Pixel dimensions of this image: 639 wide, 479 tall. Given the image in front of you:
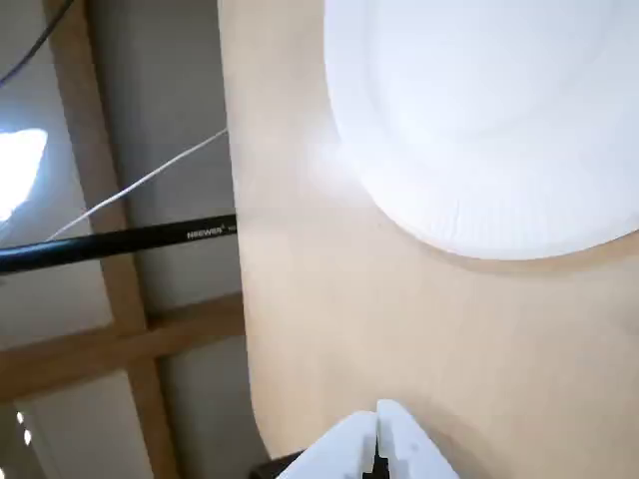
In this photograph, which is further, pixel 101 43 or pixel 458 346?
pixel 101 43

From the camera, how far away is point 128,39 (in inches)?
25.05

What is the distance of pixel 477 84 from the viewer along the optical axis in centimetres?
13.4

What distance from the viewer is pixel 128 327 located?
2.518 feet

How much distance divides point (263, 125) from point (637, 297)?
0.264 metres

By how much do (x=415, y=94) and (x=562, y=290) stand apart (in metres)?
0.102

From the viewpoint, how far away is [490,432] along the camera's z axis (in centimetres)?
16.8

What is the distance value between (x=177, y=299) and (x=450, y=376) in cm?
72.8

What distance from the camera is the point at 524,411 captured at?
0.152m

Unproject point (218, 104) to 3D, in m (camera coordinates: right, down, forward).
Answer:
(-0.157, -0.338, 0.742)

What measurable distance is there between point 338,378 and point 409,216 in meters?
0.155

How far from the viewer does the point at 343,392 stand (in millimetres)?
269

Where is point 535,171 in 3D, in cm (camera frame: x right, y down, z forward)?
(8.5, -3.2, 12.1)

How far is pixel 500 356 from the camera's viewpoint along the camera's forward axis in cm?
15.6

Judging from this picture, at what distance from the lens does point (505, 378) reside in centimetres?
15.6

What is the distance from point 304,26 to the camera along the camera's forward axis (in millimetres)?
225

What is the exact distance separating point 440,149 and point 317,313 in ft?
0.538

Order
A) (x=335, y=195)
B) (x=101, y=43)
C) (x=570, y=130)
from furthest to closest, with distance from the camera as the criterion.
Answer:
(x=101, y=43)
(x=335, y=195)
(x=570, y=130)

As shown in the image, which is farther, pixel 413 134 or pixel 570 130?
pixel 413 134

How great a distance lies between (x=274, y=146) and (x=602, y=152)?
0.728 feet

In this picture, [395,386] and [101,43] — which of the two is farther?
[101,43]

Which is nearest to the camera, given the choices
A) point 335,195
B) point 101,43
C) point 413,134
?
point 413,134

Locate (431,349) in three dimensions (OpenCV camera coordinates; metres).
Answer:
(0.076, 0.047, 0.188)
